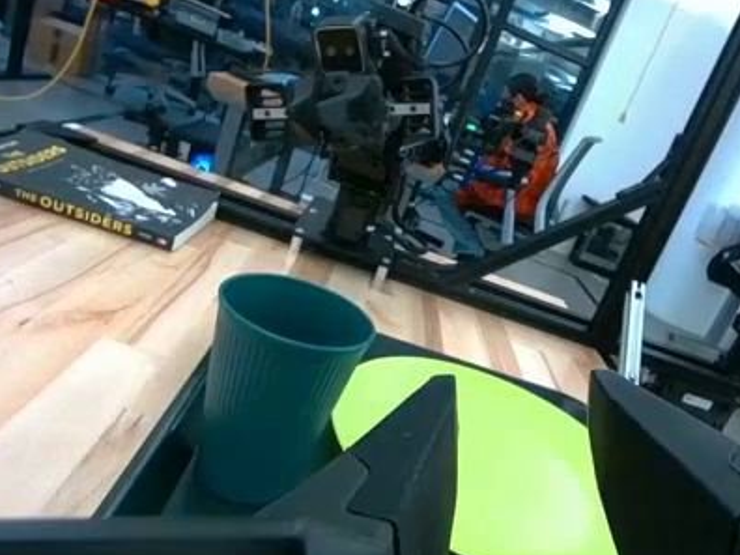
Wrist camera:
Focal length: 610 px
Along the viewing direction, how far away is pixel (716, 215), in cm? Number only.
424.9

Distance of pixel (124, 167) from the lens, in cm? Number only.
74.0

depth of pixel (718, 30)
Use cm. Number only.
423.7

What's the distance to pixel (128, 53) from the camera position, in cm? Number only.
400.2

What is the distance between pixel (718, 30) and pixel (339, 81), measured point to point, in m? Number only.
4.820

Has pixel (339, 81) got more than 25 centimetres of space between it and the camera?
Yep

